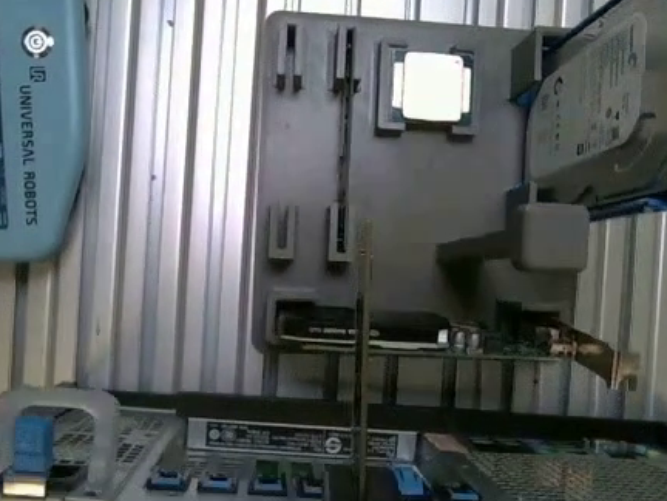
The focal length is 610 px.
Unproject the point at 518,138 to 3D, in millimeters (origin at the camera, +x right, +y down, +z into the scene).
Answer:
(120, -73, 408)

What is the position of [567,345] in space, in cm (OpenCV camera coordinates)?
(12.5, 5.1, 32.5)

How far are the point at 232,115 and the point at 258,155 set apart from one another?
1.24 inches

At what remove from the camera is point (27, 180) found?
34.6 cm

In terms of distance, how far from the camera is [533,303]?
0.37 m

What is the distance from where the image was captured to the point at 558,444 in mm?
374

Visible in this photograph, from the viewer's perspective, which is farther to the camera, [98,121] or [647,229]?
[647,229]

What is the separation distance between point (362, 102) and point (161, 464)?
9.89 inches

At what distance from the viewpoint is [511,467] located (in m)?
0.31

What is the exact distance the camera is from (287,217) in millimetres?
366

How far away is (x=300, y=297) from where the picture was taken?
35.0 centimetres

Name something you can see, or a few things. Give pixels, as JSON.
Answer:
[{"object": "ram", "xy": [360, 340]}]

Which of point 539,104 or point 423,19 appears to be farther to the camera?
point 423,19

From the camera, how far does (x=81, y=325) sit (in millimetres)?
375

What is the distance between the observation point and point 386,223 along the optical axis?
394 mm

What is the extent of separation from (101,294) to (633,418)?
366 millimetres

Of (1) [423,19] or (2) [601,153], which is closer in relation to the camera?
(2) [601,153]

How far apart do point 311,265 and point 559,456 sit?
7.28 inches
